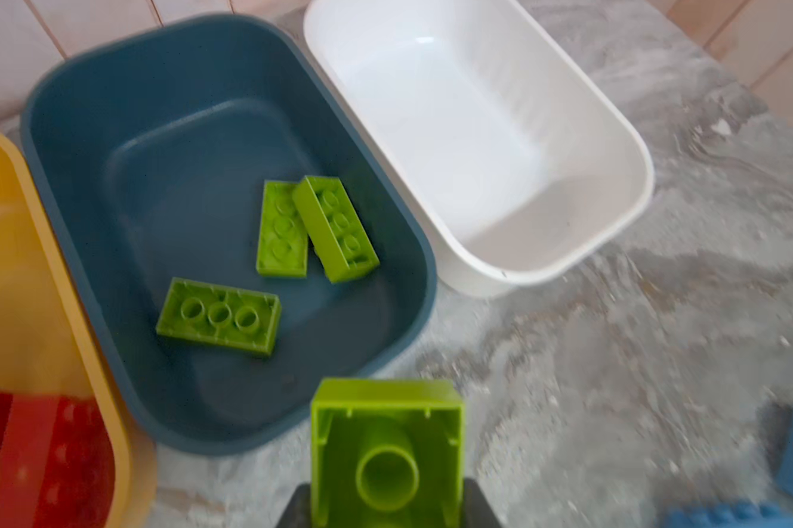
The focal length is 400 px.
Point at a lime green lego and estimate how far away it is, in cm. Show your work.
Location: (385, 425)
Opposite edges: (312, 500), (461, 502)
Size in pixels = √((461 − 312)² + (502 − 500)²) = 149 px
Physical size ≈ 2.9 cm
Depth = focal length × physical size ÷ size in pixels = 400 × 2.9 ÷ 149 = 7.8 cm
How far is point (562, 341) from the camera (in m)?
0.283
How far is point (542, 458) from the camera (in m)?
0.254
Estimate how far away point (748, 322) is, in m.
0.307
